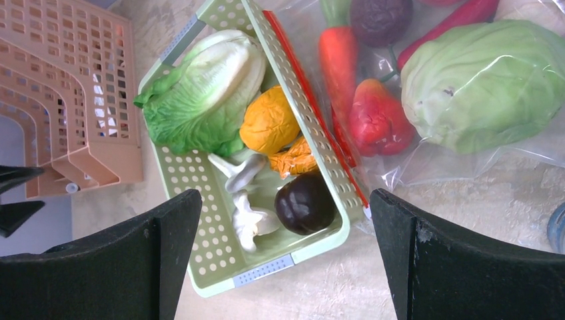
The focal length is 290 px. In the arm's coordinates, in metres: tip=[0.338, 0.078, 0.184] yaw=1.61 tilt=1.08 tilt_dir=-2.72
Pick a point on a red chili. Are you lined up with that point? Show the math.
Red chili: pixel (472, 15)
Spot straight below the gripper: (384, 187)
Gap right in the picture ≈ 0.083 m
Gap up in the picture ≈ 0.138 m
Picture right, in the arm's axes = (cos(yaw), sin(yaw)) = (cos(1.61), sin(1.61)) = (-0.039, 0.999)
Picture up, in the arm's axes = (-sin(yaw), cos(yaw)) = (-0.999, -0.039)
Move = gap right × picture right + gap up × picture up = 0.083 × (-0.039, 0.999) + 0.138 × (-0.999, -0.039) = (-0.141, 0.078) m
Goal = tip + move = (0.338, 0.078) + (-0.141, 0.078) = (0.197, 0.156) m
Length of the move = √((-0.141)² + 0.078²) = 0.161 m
Lined up (within 0.02 m)? 0.161 ≥ 0.02, so no
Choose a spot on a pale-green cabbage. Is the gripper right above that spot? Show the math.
Pale-green cabbage: pixel (483, 75)
Spot straight below the gripper: (384, 187)
Gap right in the picture ≈ 0.089 m
Gap up in the picture ≈ 0.069 m
Picture right, in the arm's axes = (cos(yaw), sin(yaw)) = (cos(1.61), sin(1.61)) = (-0.039, 0.999)
Picture up, in the arm's axes = (-sin(yaw), cos(yaw)) = (-0.999, -0.039)
Move = gap right × picture right + gap up × picture up = 0.089 × (-0.039, 0.999) + 0.069 × (-0.999, -0.039) = (-0.072, 0.086) m
Goal = tip + move = (0.338, 0.078) + (-0.072, 0.086) = (0.266, 0.164) m
Length of the move = √((-0.072)² + 0.086²) = 0.112 m
Lined up (within 0.02 m)? 0.112 ≥ 0.02, so no
